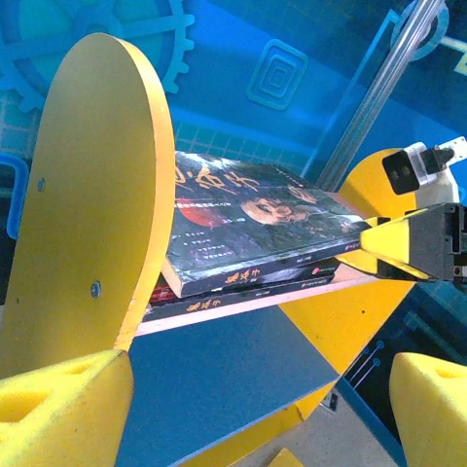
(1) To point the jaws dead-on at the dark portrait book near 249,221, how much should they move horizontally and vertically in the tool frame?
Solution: The gripper should go 9 millimeters left and 54 millimeters down.
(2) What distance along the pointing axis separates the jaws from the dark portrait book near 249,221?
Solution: The dark portrait book near 249,221 is 200 millimeters ahead.
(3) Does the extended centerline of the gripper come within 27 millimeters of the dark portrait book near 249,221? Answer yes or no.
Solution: no
